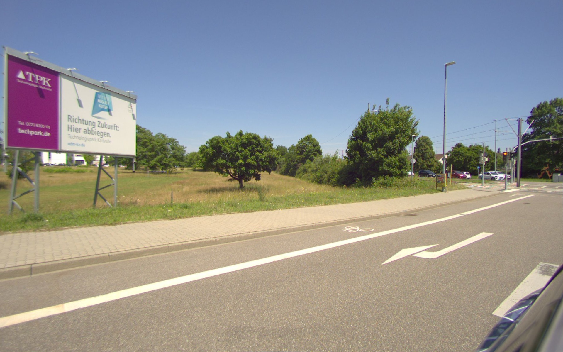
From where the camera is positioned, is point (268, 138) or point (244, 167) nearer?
point (244, 167)

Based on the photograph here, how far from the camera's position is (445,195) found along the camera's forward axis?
17.2 meters

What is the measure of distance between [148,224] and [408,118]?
3389cm

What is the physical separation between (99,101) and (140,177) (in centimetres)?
6894

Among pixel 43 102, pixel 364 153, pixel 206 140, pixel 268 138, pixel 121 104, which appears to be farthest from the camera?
pixel 364 153

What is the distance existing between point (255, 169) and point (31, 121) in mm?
25337

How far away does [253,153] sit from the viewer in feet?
119

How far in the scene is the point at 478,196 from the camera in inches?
691

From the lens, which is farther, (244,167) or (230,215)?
(244,167)

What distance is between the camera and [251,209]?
10001mm

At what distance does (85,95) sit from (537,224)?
20279 mm

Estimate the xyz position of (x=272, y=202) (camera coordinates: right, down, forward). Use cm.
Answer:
(-19, 110, 1124)

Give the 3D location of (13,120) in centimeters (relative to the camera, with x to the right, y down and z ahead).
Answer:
(-1111, -212, 1224)

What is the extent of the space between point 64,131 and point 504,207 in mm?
21195

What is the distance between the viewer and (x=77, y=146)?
1534 centimetres

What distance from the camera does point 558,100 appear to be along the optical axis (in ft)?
247

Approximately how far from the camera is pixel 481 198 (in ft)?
55.6

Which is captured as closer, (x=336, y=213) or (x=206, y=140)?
(x=336, y=213)

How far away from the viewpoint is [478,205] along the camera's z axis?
45.3 feet

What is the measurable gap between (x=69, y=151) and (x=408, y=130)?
1305 inches

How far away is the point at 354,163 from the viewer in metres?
39.8

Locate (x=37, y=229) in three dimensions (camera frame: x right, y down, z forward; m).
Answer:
(-5.15, 1.18, 6.23)

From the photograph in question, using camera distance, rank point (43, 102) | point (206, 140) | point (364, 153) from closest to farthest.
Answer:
1. point (43, 102)
2. point (206, 140)
3. point (364, 153)
